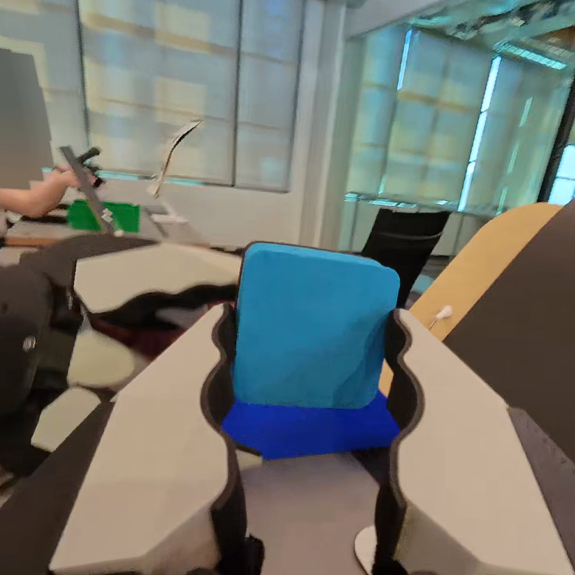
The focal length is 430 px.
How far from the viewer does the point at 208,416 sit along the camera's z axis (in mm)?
87

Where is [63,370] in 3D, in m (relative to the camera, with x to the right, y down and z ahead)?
(-0.098, 0.039, 0.190)

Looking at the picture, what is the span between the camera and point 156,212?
2678 mm

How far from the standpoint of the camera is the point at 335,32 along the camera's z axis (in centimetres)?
513.0

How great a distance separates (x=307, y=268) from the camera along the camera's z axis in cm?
12.9

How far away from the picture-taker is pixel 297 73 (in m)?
5.408

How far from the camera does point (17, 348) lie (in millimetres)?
184

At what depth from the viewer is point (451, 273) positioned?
406 millimetres

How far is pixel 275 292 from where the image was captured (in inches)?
5.10

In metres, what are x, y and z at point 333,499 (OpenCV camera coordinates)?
(0.051, 0.232, 0.431)

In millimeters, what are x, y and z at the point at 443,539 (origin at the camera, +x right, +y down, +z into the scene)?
(24, 39, 59)

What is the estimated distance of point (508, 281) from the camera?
36.0 centimetres
